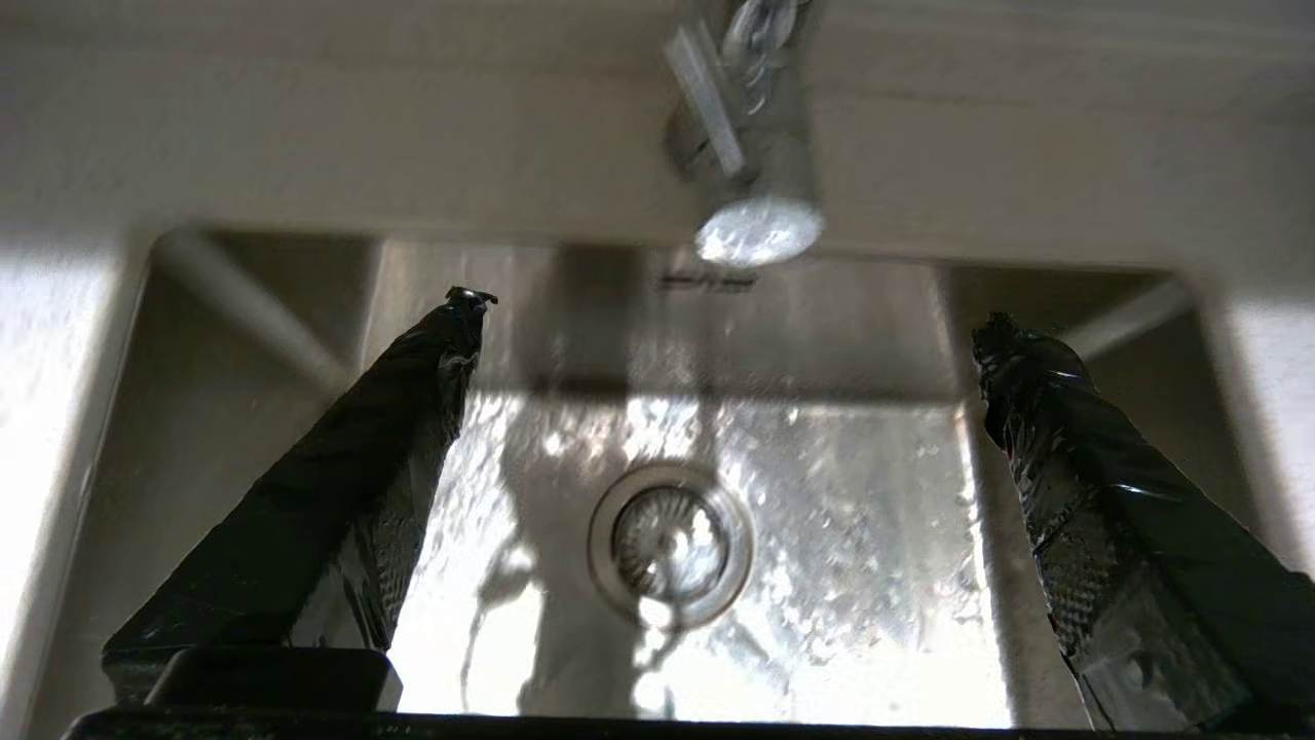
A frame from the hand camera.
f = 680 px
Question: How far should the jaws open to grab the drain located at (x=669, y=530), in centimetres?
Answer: About 11.2 cm.

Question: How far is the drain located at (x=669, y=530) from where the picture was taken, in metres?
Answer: About 0.472 m.

